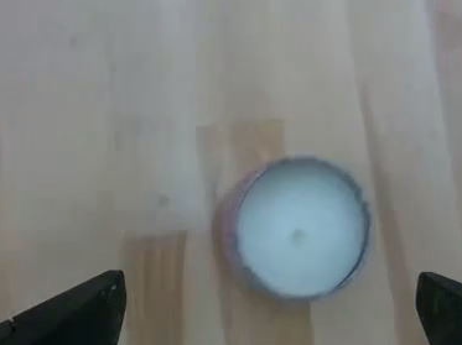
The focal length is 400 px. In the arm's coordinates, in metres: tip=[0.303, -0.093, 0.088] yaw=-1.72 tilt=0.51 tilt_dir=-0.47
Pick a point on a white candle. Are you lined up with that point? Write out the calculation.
White candle: at (299, 228)
Where the gripper would land: (242, 284)
Gap right in the image ~ 0.022 m
Gap up in the image ~ 0.023 m
Image right, in the arm's axes = (cos(yaw), sin(yaw)) = (cos(-1.72), sin(-1.72)) = (-0.149, -0.989)
Image up, in the arm's axes = (-sin(yaw), cos(yaw)) = (0.989, -0.149)
Move = gap right * image right + gap up * image up = 0.022 * (-0.149, -0.989) + 0.023 * (0.989, -0.149) = (0.019, -0.025) m
Goal = tip + move = (0.303, -0.093) + (0.019, -0.025) = (0.322, -0.118) m
Distance to move = sqrt(0.019**2 + (-0.025)**2) = 0.031 m
Lined up (within 0.02 m)? 0.031 >= 0.02, so no
